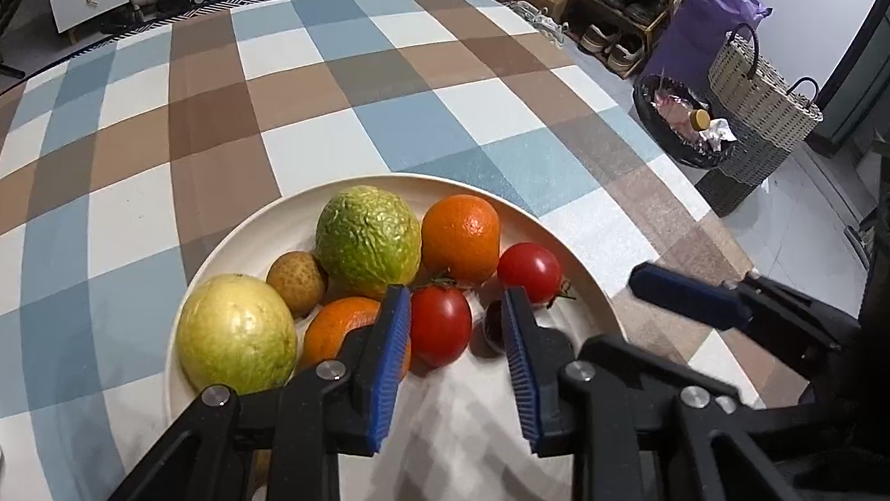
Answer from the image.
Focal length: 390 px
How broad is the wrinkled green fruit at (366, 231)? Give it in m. roughly 0.043m
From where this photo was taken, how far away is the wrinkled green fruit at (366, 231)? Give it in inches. roughly 5.6in
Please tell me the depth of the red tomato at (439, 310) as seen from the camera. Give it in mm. roughly 147mm
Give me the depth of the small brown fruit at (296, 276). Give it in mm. roughly 145mm
